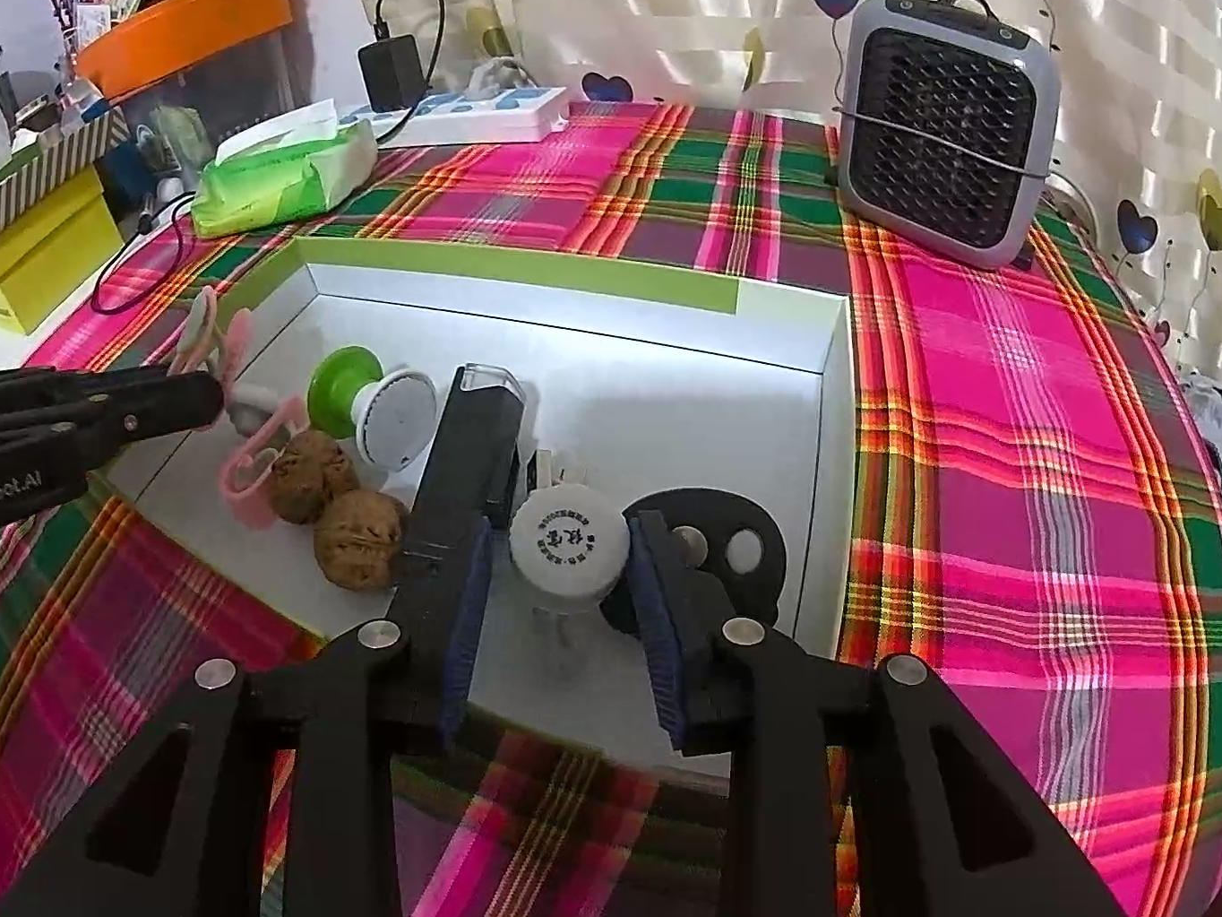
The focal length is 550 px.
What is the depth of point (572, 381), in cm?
20.0
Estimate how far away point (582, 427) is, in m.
0.184
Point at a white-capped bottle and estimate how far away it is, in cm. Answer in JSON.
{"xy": [569, 537], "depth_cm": 11.8}
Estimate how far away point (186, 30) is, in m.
0.357
